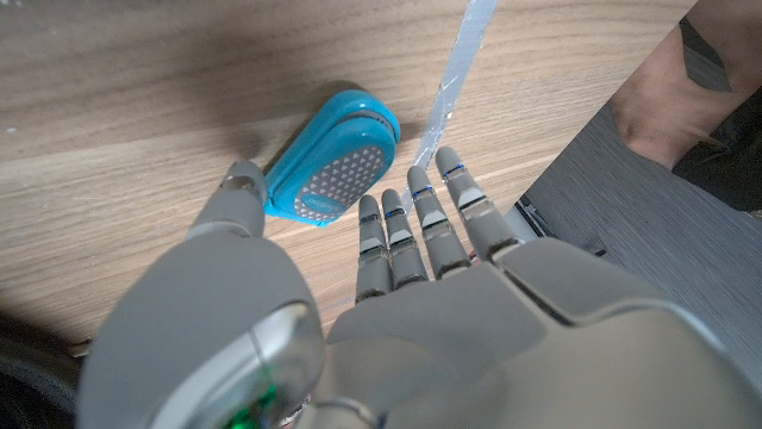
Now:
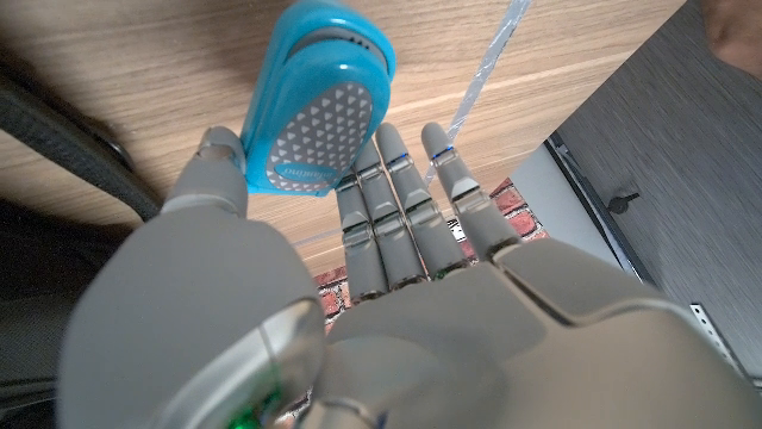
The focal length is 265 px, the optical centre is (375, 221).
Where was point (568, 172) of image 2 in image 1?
[538, 228]
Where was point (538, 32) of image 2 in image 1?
[460, 151]
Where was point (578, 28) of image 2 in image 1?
[498, 144]
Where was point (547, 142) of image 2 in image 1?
[517, 204]
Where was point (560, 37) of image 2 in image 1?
[483, 152]
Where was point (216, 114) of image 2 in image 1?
[112, 253]
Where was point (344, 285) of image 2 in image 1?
hidden
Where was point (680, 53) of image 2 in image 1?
[616, 127]
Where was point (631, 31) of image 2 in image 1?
[550, 140]
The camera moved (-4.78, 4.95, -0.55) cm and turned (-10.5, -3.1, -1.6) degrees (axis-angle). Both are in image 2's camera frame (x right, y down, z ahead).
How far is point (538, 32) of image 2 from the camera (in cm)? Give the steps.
In image 1: (460, 151)
Lens distortion: small, but non-square pixels can throw off triangulation
Estimated depth ~ 22.4 cm
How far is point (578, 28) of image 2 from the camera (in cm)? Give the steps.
In image 1: (498, 144)
Lens distortion: small, but non-square pixels can throw off triangulation
Estimated depth ~ 23.6 cm
